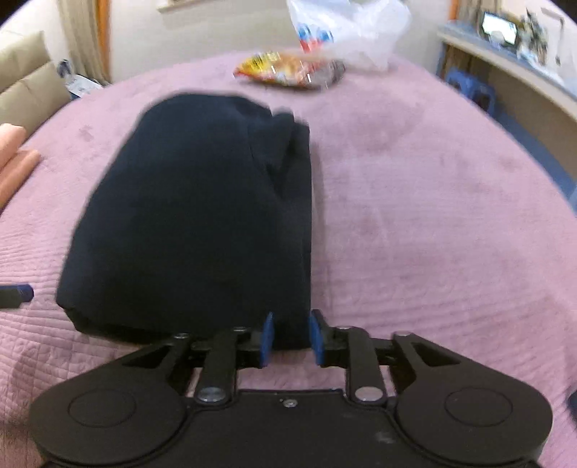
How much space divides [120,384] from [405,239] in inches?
10.56

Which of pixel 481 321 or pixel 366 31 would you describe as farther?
pixel 366 31

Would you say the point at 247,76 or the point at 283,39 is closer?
the point at 247,76

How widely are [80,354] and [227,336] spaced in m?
0.22

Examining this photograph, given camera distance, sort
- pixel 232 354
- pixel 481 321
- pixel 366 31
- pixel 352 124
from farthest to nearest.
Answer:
pixel 366 31, pixel 352 124, pixel 481 321, pixel 232 354

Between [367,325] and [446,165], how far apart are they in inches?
11.54

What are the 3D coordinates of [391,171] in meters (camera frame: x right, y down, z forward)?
(0.135, -0.108, 0.331)

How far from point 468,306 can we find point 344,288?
124 millimetres

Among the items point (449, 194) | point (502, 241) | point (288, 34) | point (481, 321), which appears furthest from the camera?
point (288, 34)

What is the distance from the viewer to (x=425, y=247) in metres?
0.25

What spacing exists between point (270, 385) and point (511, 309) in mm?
245

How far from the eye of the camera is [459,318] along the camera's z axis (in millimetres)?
202

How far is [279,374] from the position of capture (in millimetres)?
185

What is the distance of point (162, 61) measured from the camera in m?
1.38

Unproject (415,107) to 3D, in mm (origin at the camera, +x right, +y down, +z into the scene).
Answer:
(277, -320, 482)

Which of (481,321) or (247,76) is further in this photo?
(247,76)

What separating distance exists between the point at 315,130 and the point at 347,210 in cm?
19.5

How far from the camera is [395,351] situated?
0.08 meters

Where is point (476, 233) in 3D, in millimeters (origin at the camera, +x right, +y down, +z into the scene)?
(220, -21, 261)

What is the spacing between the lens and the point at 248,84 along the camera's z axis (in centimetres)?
58.9

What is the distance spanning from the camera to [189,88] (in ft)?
2.11

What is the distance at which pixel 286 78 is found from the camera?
511mm

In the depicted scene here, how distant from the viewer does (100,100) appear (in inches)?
31.32
